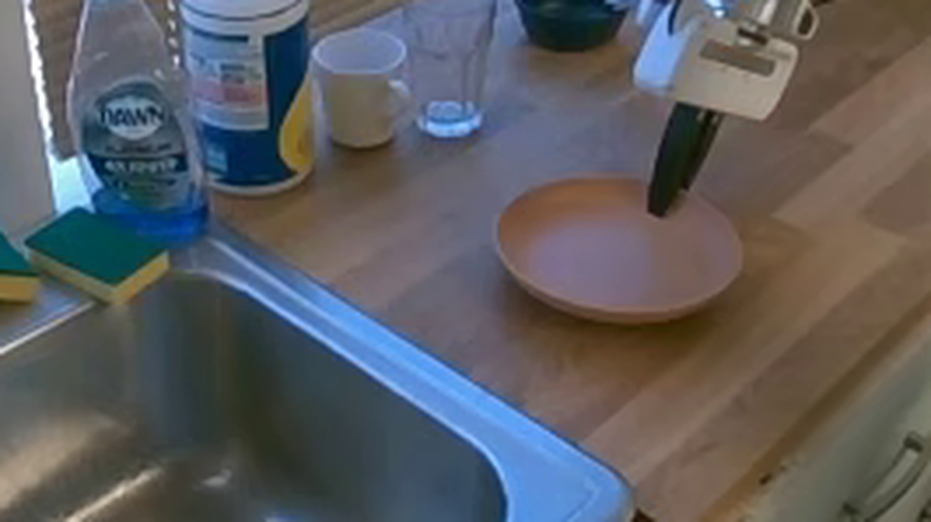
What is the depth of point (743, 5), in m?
1.109
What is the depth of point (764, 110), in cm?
121.0
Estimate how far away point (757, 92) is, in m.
1.189
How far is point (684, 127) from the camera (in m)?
1.149
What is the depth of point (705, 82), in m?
1.118
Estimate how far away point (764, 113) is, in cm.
121.3
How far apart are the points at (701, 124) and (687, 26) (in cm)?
11.4
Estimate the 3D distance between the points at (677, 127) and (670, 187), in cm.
5.0
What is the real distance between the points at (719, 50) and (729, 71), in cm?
2.9
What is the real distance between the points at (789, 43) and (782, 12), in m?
0.069
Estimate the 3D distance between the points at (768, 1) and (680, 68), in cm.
9.5
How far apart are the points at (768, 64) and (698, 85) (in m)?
0.113
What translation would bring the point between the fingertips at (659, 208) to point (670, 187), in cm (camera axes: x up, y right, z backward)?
1.9, 0.5, 1.6
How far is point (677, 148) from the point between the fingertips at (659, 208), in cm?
5.7
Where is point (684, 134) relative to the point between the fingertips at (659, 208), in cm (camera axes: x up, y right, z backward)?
6.2, 1.4, 2.9
